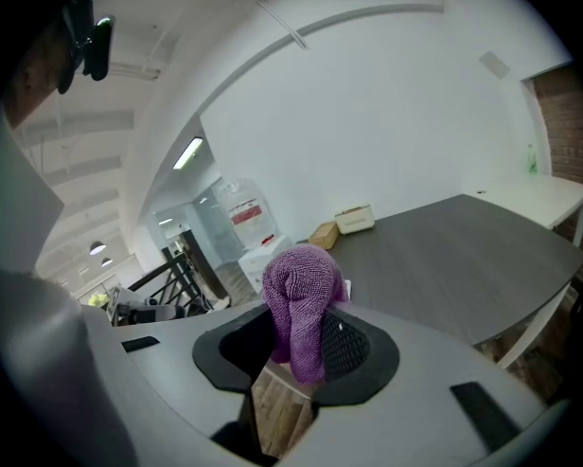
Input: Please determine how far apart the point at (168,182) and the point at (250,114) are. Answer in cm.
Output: I get 385.9 cm.
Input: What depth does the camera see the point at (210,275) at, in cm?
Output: 189.6 cm or so.
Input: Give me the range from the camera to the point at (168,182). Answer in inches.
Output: Close to 121.6 in.
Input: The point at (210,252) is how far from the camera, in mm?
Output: Looks like 3963 mm.
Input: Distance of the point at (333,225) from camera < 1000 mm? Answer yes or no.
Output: yes
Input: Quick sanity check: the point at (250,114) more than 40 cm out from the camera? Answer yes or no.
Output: yes
